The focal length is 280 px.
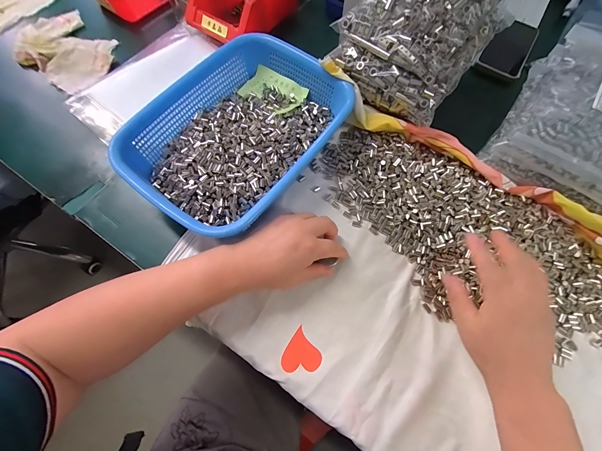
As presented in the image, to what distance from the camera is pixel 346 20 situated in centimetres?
34.9

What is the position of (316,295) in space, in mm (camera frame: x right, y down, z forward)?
(19, 86, 345)

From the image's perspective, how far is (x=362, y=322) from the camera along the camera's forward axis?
33.1cm

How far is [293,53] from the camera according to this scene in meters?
0.394

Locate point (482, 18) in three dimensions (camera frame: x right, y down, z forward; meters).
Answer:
(0.229, -0.262, 0.355)

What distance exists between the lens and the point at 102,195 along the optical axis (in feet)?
1.277

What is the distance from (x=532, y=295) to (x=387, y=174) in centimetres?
21.1

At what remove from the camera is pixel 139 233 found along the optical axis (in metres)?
0.373

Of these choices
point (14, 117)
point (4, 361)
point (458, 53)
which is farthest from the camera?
point (14, 117)

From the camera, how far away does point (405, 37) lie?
327mm

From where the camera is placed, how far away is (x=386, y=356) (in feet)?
1.048

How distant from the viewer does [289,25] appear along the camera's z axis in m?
0.552

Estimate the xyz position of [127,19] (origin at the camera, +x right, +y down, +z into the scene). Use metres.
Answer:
(-0.312, -0.371, 0.504)

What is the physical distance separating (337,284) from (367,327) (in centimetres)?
6.0

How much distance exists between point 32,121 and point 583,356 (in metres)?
0.822

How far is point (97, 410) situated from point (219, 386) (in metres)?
0.190

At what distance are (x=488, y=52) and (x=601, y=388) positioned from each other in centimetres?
60.0

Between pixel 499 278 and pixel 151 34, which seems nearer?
pixel 499 278

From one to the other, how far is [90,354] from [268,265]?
17.3cm

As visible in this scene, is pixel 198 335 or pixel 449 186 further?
pixel 198 335

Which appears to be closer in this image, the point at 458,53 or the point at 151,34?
the point at 458,53

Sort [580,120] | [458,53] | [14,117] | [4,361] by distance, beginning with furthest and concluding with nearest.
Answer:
[14,117]
[458,53]
[580,120]
[4,361]

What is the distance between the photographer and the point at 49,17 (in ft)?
1.761
